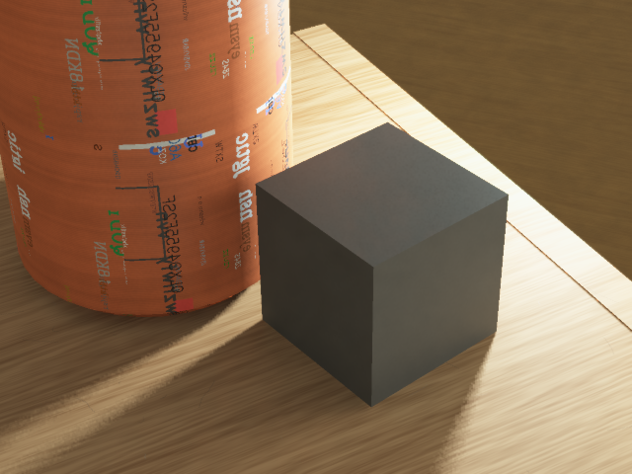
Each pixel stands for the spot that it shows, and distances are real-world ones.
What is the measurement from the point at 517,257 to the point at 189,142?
12.1 cm

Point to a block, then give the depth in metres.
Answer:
(380, 259), 0.342 metres

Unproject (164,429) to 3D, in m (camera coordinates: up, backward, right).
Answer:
(-0.053, -0.363, -0.041)

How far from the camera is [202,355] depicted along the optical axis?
1.270 feet

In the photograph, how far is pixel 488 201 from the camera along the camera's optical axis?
36.2 cm

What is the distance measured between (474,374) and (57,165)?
131 mm

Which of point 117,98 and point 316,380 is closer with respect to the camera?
point 117,98

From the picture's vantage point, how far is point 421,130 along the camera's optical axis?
1.582ft

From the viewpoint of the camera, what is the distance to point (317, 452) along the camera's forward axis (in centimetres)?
35.6

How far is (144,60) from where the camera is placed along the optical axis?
343 mm

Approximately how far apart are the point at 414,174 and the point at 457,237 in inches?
1.00

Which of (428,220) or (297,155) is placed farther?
(297,155)

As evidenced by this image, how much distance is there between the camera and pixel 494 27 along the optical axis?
3.686 m

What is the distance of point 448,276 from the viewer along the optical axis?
36.4 centimetres

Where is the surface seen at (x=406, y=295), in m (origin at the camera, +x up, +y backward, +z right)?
(-0.016, -0.355, 0.024)

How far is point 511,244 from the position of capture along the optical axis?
0.428m

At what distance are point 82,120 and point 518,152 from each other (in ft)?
9.459

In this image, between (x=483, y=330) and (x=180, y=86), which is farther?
(x=483, y=330)
